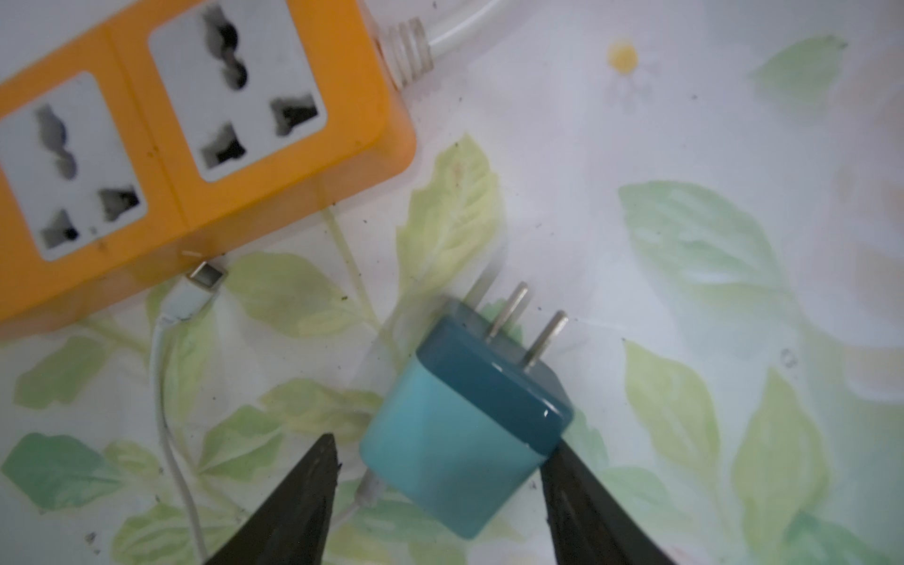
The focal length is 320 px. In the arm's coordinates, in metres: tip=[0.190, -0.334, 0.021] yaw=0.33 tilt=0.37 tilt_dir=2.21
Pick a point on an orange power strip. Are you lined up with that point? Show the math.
Orange power strip: at (208, 118)
Spot straight below the gripper: (443, 452)
Gap right in the image ≈ -0.052 m
Gap up in the image ≈ 0.086 m
Image right, in the arm's axes = (cos(yaw), sin(yaw)) = (cos(0.33), sin(0.33)) = (0.946, 0.324)
Image up, in the arm's axes = (-sin(yaw), cos(yaw)) = (-0.324, 0.946)
Move = gap right · image right + gap up · image up = -0.052 · (0.946, 0.324) + 0.086 · (-0.324, 0.946) = (-0.077, 0.065) m
Target = tip + move = (0.190, -0.334) + (-0.077, 0.065) = (0.113, -0.269) m
Distance to move = √((-0.077)² + 0.065²) = 0.101 m
Lined up (within 0.02 m)? 0.101 ≥ 0.02, so no
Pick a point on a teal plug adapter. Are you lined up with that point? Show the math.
Teal plug adapter: at (475, 415)
Spot straight below the gripper: (443, 452)
Gap right in the image ≈ 0.010 m
Gap up in the image ≈ 0.019 m
Image right, in the arm's axes = (cos(yaw), sin(yaw)) = (cos(0.33), sin(0.33)) = (0.946, 0.324)
Image up, in the arm's axes = (-sin(yaw), cos(yaw)) = (-0.324, 0.946)
Move = gap right · image right + gap up · image up = 0.010 · (0.946, 0.324) + 0.019 · (-0.324, 0.946) = (0.003, 0.021) m
Target = tip + move = (0.190, -0.334) + (0.003, 0.021) = (0.193, -0.313) m
Distance to move = √(0.003² + 0.021²) = 0.021 m
Lined up (within 0.02 m)? 0.021 ≥ 0.02, so no
